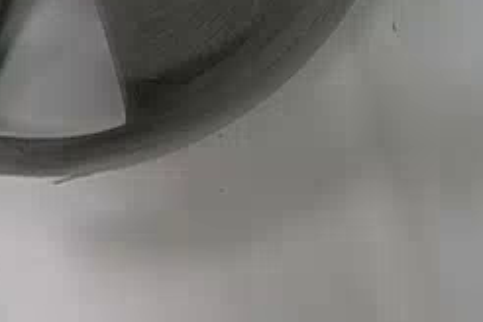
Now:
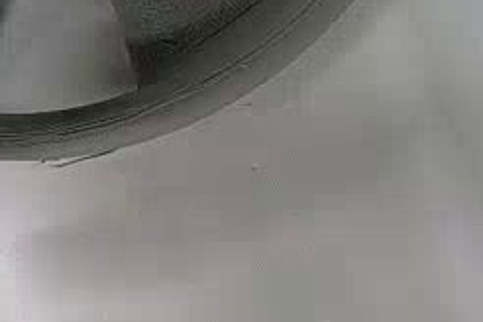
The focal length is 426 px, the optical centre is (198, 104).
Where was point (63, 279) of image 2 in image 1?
[59, 278]
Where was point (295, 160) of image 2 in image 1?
[259, 185]
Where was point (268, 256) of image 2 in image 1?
[232, 265]
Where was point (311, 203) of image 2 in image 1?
[271, 222]
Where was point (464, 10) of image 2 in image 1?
[408, 65]
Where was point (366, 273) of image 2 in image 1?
[314, 283]
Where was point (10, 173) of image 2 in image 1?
[16, 186]
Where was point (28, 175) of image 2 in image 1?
[31, 188]
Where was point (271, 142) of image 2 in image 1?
[240, 169]
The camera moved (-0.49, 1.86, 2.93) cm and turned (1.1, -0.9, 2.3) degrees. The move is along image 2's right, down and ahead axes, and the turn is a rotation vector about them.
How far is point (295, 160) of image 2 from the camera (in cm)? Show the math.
In image 1: (259, 185)
Lens distortion: small
Corrected for the turn = (259, 185) rotated by (-1.1, 0.9, -2.3) degrees = (269, 191)
Disparity in y = 191 - 160 = 31 px
Pixels from centre = 191 - 104 = 87 px
Depth = (focal length × move down - pixels from centre × move ahead) / disparity = (426 × 1.86 - 87 × 2.93) / 31 = (792.36 - 254.91) / 31 = 537.45 / 31 = 17.3 cm
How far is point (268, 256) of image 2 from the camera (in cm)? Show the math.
In image 1: (232, 265)
Lens distortion: small
Corrected for the turn = (232, 265) rotated by (-1.1, 0.9, -2.3) degrees = (246, 273)
Disparity in x = 246 - 268 = -22 px
Pixels from centre = 246 - 198 = 48 px
Depth = (focal length × move right - pixels from centre × move ahead) / disparity = (426 × (-0.49) - 48 × 2.93) / (-22) = (-208.74 - 140.64) / (-22) = -349.38 / (-22) = 15.9 cm
